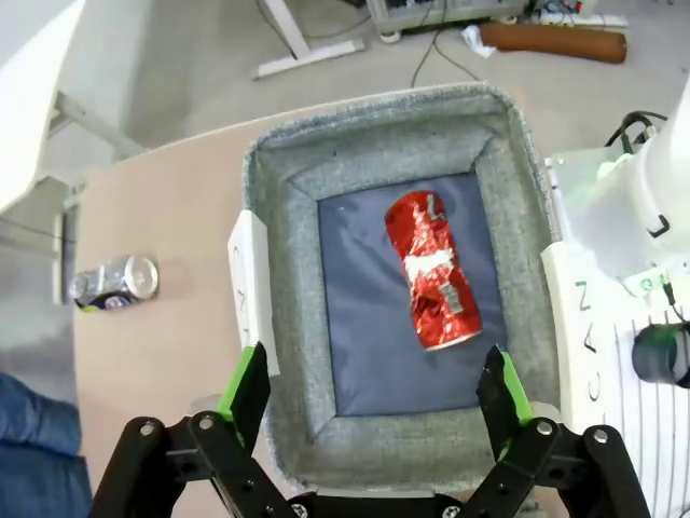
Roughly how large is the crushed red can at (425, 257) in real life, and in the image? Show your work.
Physical span ≈ 12.6 cm
Edge pixels: (405, 195), (454, 343)
Span in the image = sqrt((454 - 405)^2 + (343 - 195)^2) = 156 px
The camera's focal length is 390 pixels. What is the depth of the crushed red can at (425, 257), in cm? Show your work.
Depth = focal length * physical span / span in the image = 390 * 12.6 / 156 = 31.5 cm
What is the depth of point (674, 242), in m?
0.284
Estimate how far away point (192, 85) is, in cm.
153.6
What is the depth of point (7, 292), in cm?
154.8
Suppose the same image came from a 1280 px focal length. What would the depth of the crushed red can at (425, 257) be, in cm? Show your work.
Depth = focal length * physical span / span in the image = 1280 * 12.6 / 156 = 103.4 cm
